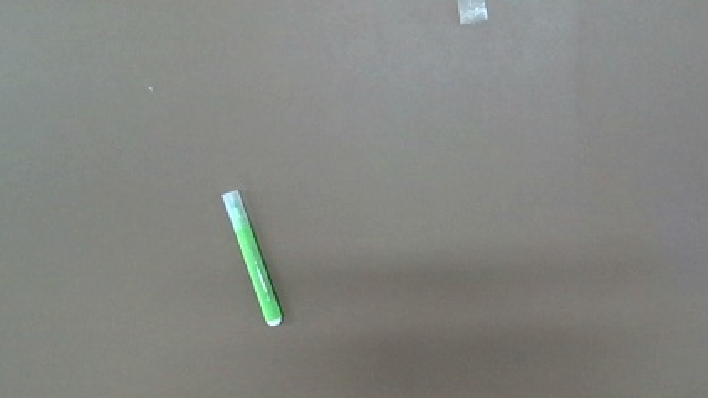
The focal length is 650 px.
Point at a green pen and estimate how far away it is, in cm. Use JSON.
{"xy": [232, 200], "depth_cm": 59.3}
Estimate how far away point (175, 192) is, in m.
0.601
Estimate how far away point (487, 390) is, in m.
0.616
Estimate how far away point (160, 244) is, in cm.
61.0
